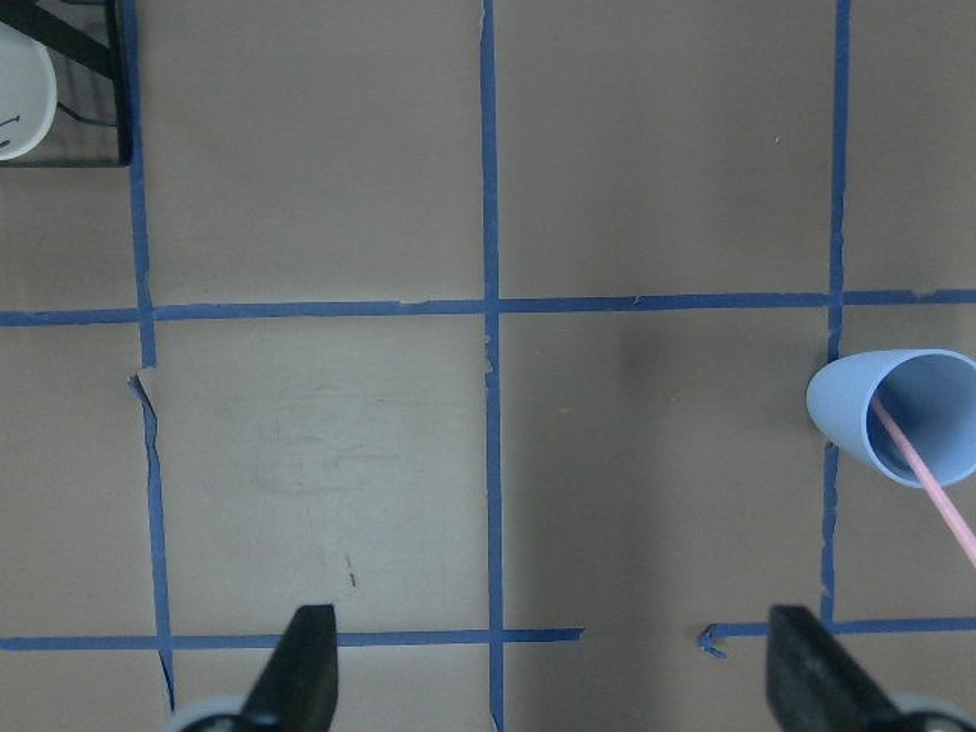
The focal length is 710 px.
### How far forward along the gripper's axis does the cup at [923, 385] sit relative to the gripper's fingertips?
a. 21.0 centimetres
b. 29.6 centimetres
b

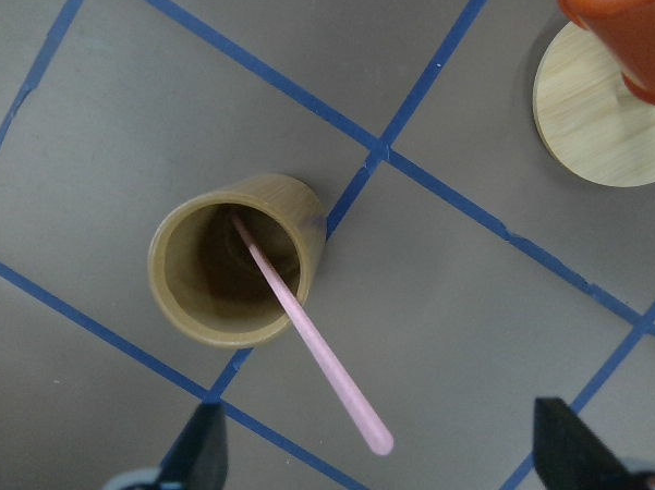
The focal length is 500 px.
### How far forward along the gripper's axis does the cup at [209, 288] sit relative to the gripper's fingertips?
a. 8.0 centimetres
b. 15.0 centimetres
b

